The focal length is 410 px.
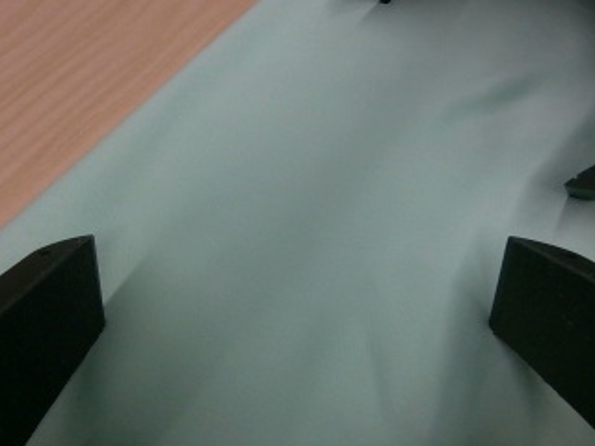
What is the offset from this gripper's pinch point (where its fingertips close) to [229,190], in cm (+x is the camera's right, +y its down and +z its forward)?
(-1.4, -0.4, 0.4)

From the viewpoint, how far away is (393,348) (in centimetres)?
9.5

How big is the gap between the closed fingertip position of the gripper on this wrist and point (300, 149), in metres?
0.021

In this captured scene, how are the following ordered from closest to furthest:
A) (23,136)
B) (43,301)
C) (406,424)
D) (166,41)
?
1. (43,301)
2. (406,424)
3. (23,136)
4. (166,41)

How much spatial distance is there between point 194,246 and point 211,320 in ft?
0.066

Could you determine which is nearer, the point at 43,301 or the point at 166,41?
the point at 43,301

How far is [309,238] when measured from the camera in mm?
107

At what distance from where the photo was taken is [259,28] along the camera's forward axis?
14.2 cm

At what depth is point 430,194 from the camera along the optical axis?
0.379 feet

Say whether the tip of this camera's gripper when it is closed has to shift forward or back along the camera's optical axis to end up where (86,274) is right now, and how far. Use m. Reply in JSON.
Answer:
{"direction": "back", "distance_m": 0.030}

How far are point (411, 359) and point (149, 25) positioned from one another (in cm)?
13.7

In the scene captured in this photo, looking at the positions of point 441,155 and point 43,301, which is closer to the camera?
point 43,301

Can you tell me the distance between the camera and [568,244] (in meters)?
0.108

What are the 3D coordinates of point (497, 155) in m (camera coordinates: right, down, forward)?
(0.058, -0.020, 0.124)

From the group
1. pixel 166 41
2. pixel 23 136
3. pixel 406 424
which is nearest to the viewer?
pixel 406 424

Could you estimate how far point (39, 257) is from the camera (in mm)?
72

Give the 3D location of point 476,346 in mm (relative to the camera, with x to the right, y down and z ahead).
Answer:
(38, 26, 89)

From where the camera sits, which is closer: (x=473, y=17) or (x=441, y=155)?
(x=441, y=155)

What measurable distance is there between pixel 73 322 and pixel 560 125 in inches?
5.66

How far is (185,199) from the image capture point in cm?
10.9

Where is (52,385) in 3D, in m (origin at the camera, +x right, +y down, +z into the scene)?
(-0.043, 0.028, 0.066)

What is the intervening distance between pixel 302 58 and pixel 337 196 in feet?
0.177

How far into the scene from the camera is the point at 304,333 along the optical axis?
0.096m

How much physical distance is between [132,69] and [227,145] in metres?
0.046

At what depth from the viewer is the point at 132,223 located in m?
0.105

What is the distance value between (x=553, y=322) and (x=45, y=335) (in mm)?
86

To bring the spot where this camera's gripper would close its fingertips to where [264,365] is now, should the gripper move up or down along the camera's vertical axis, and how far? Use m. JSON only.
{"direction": "down", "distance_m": 0.037}
